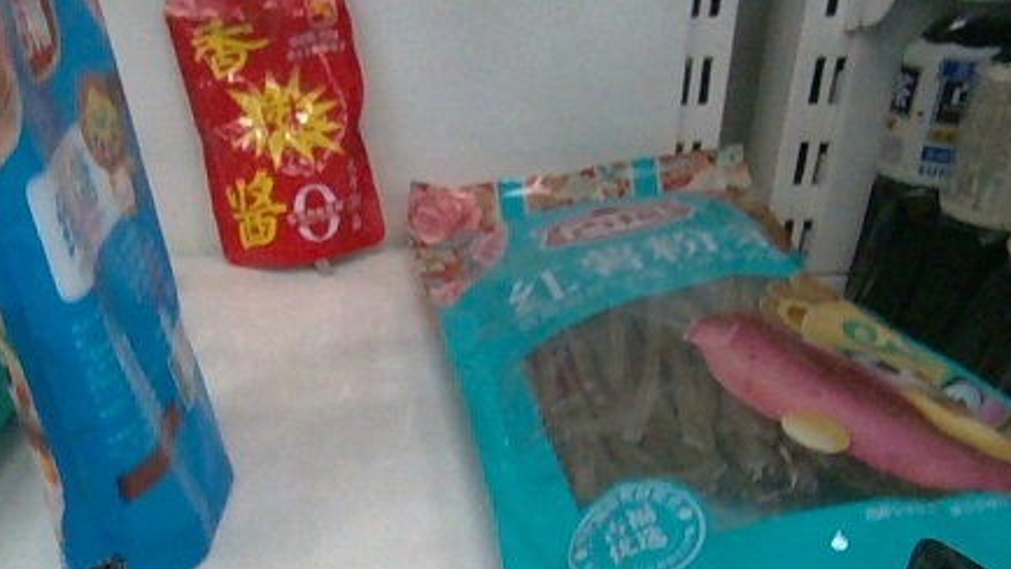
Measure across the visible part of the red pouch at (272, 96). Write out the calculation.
True size ~ 9.3 cm
Edge pixels: (194, 116), (361, 75)
Apparent size = sqrt((361 - 194)**2 + (116 - 75)**2) = 172 px
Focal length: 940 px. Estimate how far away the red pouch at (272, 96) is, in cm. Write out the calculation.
Distance = focal length * true size / apparent size = 940 * 9.3 / 172 = 50.8 cm
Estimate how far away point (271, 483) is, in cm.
35.3
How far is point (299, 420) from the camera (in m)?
0.392
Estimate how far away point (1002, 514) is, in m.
0.269
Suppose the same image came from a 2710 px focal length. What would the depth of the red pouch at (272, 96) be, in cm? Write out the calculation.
Distance = focal length * true size / apparent size = 2710 * 9.3 / 172 = 146.5 cm
